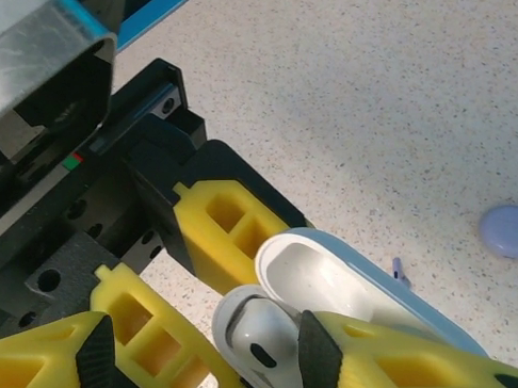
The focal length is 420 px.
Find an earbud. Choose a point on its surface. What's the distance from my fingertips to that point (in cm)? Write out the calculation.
Where the fingertips would meet: pixel (206, 331), depth ≈ 9.3 cm
Earbud: pixel (263, 335), depth ≈ 9.6 cm
Forward = object depth − fingertip depth = 9.6 − 9.3 = 0.3 cm
Right of the fingertips ≈ 1.3 cm
Down from the fingertips ≈ 0.2 cm
Total distance = √(forward² + right² + down²) = √(0.3² + 1.3² + 0.2²) = 1.3 cm
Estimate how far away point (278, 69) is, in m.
0.56
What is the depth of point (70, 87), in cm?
7.6
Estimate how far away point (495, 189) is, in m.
0.40
